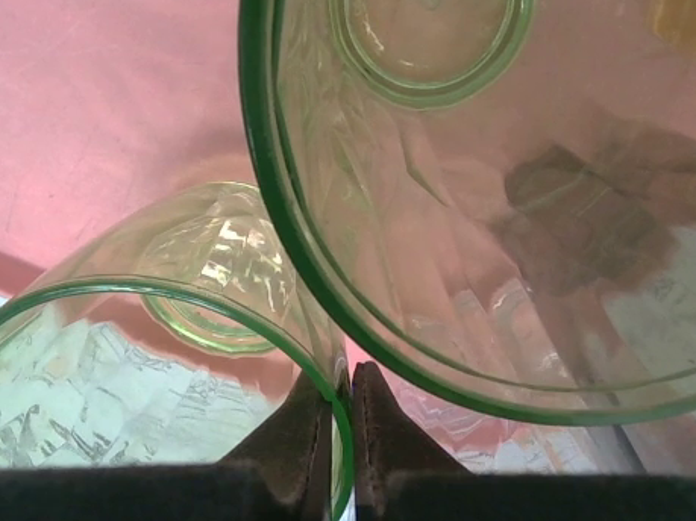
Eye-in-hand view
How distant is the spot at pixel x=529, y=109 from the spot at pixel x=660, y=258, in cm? 7.5
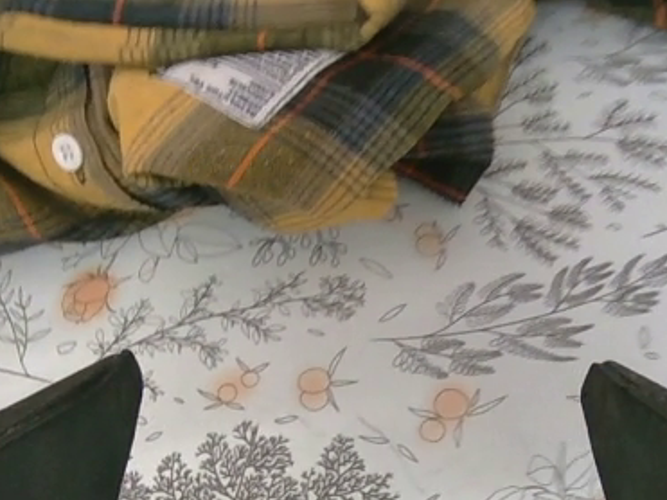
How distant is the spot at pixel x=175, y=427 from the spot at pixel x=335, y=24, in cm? 14.7
